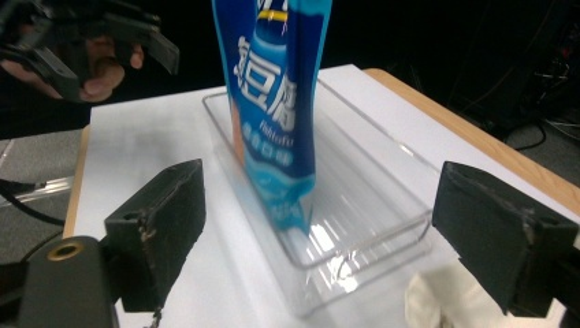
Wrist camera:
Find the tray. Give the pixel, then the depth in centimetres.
(356,205), 33.3 centimeters
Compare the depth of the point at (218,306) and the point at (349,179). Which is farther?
The point at (349,179)
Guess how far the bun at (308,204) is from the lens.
No bun in view
